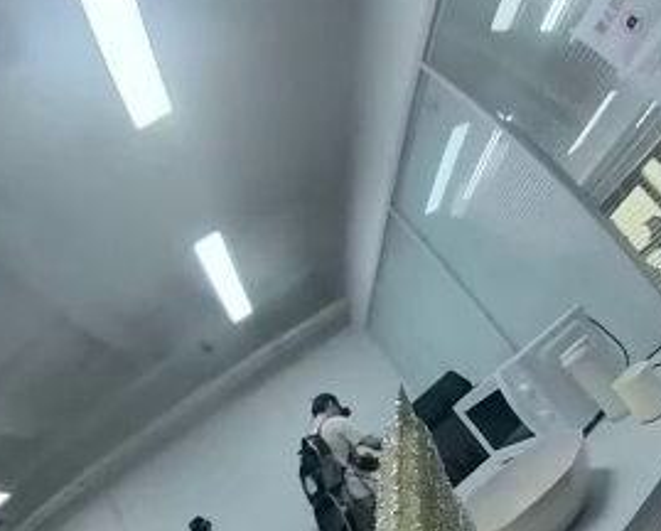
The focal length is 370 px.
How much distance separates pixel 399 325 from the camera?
11.625ft

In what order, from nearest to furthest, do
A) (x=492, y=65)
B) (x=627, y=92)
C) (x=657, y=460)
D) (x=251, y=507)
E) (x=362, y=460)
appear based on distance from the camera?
(x=657, y=460)
(x=627, y=92)
(x=492, y=65)
(x=362, y=460)
(x=251, y=507)

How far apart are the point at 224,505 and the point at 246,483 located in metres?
0.34

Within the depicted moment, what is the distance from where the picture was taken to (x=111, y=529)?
3.30 meters

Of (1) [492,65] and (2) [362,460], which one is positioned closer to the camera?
(1) [492,65]

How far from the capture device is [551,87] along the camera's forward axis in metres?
1.29

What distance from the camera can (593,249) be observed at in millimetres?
1367

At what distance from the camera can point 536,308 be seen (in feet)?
5.97

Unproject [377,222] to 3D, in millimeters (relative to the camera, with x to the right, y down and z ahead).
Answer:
(356, -341, 2977)

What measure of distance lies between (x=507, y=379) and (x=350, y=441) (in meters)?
1.60

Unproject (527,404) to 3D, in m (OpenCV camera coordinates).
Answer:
(0.466, 0.316, 0.761)

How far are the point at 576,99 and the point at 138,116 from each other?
71.30 inches

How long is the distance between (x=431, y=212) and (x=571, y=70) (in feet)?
4.09

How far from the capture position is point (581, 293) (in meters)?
1.51

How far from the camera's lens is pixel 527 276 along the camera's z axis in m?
1.80

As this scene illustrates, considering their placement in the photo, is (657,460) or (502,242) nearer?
(657,460)

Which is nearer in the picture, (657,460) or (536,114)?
(657,460)

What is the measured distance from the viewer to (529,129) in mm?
1462

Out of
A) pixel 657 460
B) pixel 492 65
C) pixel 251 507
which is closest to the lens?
pixel 657 460

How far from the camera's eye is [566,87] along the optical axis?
1232 millimetres

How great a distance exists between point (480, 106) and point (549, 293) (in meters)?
0.96

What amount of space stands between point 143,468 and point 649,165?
4897mm

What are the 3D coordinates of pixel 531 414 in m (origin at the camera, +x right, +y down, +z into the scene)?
(0.483, 0.342, 0.759)
